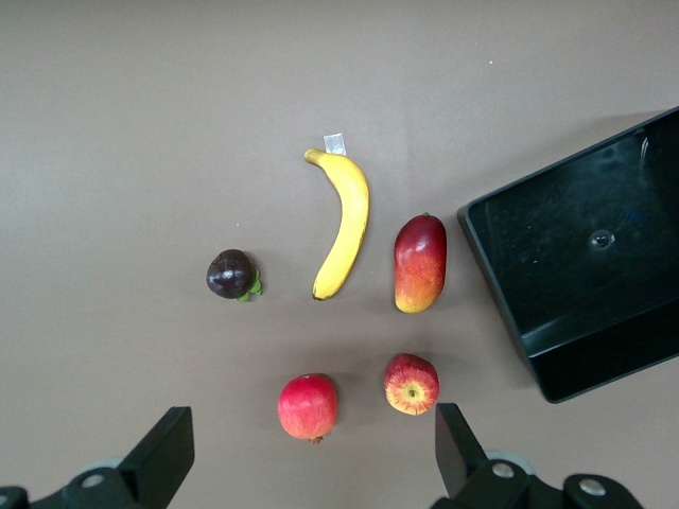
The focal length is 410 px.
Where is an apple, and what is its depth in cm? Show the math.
Position in the image: (410, 384)
Endpoints: (412, 354), (412, 415)
Size in pixels = 415 - 354 = 61 px
Physical size ≈ 7.2 cm
Distance = focal length · physical size / size in pixels = 410 · 7.2 / 61 = 48.4 cm
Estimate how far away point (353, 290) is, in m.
0.545
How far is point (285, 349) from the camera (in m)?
0.562
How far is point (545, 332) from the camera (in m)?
0.532
